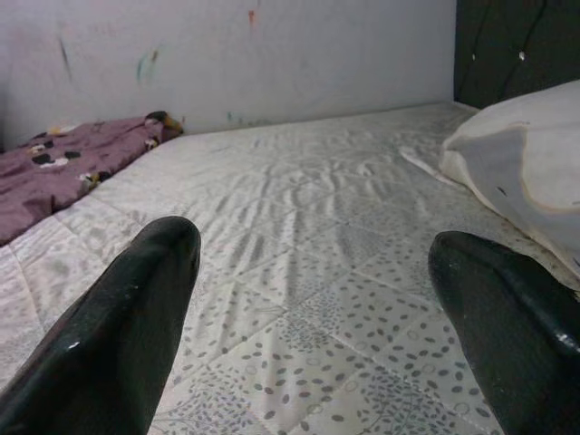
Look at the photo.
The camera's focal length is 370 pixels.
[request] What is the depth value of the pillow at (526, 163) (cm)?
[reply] 42.4 cm.
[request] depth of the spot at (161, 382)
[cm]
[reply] 8.1 cm.
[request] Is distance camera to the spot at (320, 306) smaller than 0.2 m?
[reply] No.
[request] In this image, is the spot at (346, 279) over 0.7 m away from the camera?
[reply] No.
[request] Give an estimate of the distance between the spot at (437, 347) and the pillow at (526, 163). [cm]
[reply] 25.5 cm.
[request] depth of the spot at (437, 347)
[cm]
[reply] 31.0 cm.
